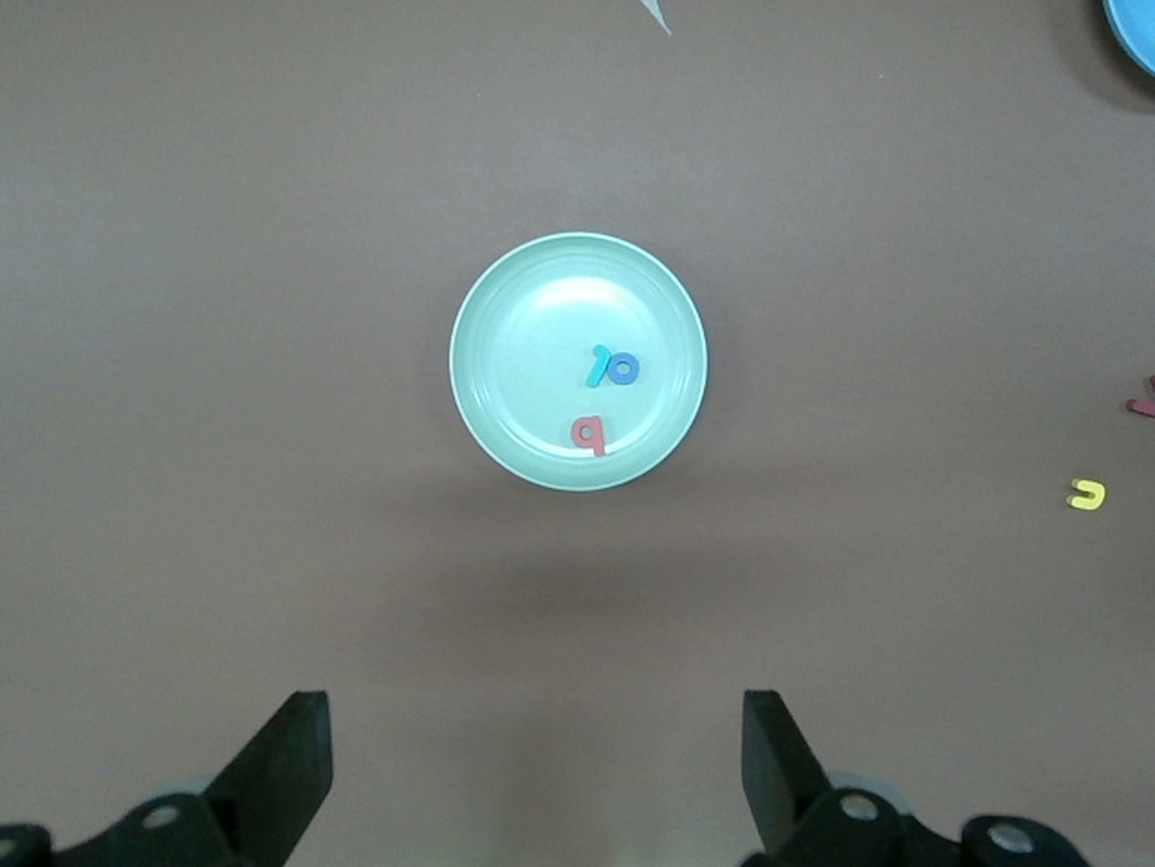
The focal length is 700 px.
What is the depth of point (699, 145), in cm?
53.0
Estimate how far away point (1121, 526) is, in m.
0.57
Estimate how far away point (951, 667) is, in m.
0.60
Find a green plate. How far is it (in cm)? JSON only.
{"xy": [580, 342], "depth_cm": 55.3}
